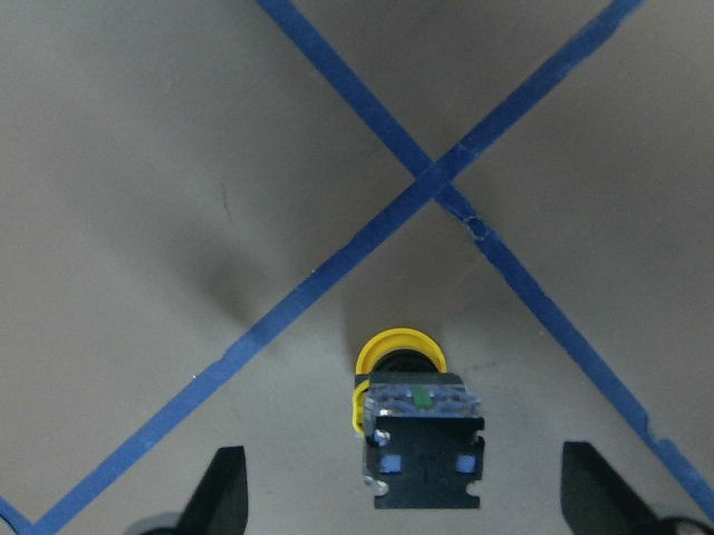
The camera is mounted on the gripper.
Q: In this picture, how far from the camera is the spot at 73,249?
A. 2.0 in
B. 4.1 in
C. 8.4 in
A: C.
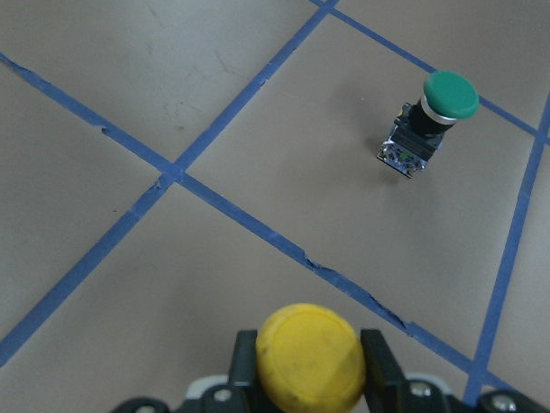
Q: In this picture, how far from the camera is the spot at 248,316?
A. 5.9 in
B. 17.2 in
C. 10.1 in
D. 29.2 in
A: C.
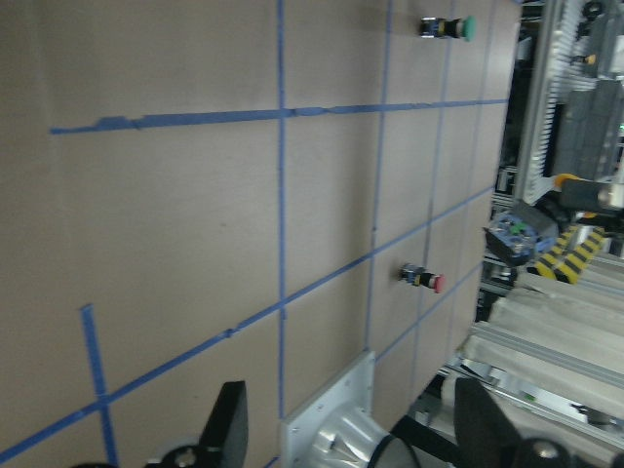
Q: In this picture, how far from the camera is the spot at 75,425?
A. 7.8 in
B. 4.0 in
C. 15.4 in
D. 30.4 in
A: C.
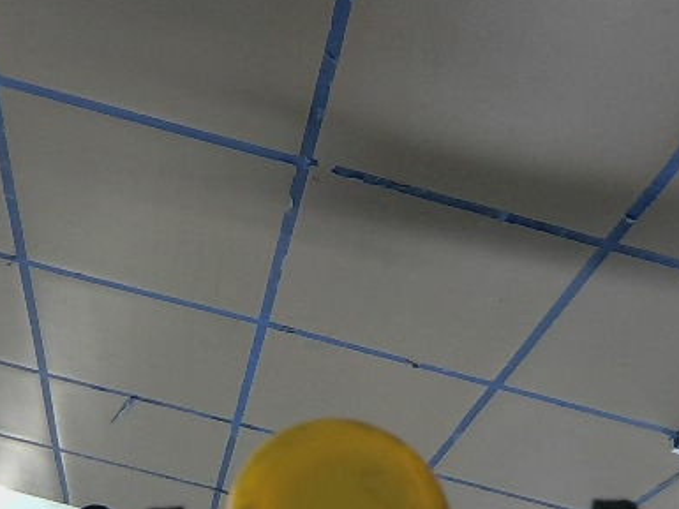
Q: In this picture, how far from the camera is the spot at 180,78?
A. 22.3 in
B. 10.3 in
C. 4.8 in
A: A.
